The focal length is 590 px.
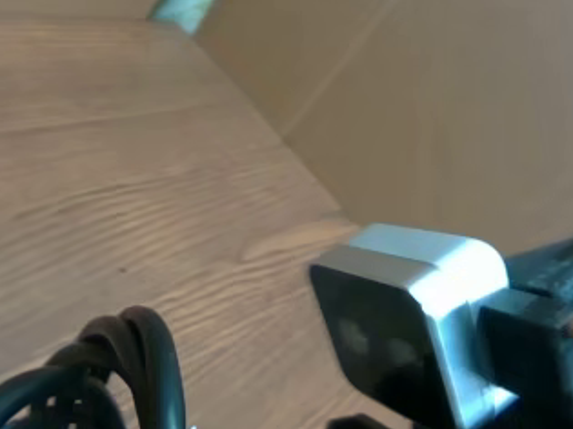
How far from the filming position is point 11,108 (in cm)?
54.2

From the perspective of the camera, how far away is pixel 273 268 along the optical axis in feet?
2.111

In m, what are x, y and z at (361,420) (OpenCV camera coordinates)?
(0.023, 0.067, 0.193)

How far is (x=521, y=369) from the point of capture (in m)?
0.128

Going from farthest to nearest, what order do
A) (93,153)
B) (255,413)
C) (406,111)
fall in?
(406,111)
(93,153)
(255,413)

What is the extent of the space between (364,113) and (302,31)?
138 millimetres

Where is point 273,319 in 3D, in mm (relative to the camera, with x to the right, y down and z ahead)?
(-14, 104, 590)

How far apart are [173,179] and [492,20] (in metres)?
0.387

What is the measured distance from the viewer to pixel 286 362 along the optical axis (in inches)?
22.02

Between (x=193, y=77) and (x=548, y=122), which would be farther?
(x=193, y=77)

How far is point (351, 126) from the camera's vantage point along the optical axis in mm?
809

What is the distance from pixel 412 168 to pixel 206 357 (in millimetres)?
402

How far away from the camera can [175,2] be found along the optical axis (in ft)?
2.854

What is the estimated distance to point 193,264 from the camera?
0.566m

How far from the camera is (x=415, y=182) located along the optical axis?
30.92 inches

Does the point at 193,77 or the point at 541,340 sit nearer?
the point at 541,340

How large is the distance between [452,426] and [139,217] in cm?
46.1

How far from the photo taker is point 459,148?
2.466ft

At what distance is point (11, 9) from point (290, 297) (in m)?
0.445

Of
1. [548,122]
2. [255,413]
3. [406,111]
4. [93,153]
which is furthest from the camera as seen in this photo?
[406,111]

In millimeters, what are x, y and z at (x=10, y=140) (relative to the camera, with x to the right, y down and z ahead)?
(-254, -69, 515)

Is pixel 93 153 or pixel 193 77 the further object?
pixel 193 77

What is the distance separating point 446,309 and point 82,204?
450 mm
